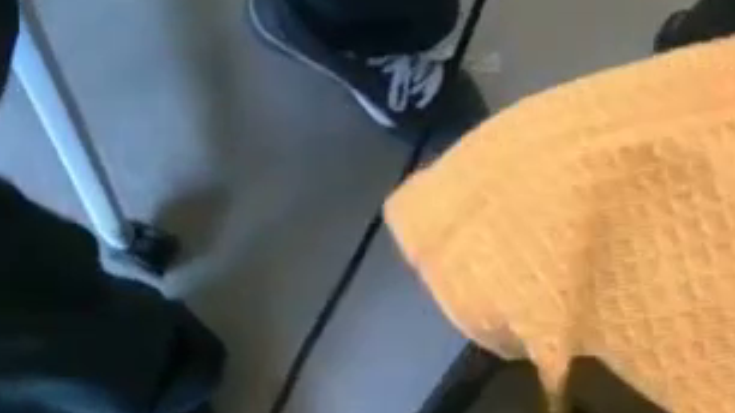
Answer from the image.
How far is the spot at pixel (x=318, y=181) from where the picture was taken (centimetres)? Roughly 79.8 centimetres.
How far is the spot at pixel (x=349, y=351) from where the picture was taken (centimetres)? Roughly 76.2 centimetres.
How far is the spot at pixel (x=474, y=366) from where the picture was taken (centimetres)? Roughly 10.4 centimetres.
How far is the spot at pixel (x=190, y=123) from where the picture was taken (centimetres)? Roughly 81.0 centimetres.
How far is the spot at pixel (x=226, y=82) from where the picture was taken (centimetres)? Roughly 82.2 centimetres.
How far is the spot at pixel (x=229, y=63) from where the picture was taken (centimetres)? Roughly 82.8 centimetres.
